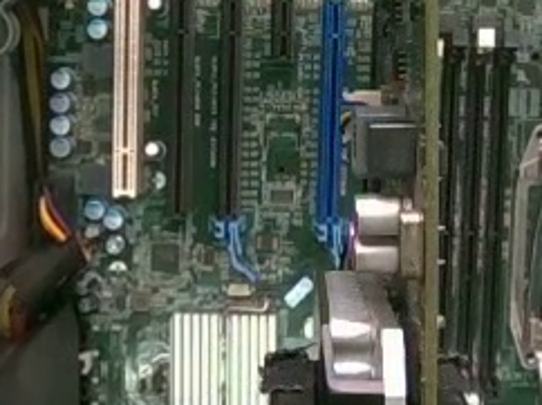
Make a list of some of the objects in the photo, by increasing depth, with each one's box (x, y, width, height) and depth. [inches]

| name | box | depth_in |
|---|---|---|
| black memory slot | [439, 38, 27, 311] | 14.0 |
| black memory slot | [455, 47, 33, 311] | 14.4 |
| black memory slot | [477, 47, 36, 342] | 14.5 |

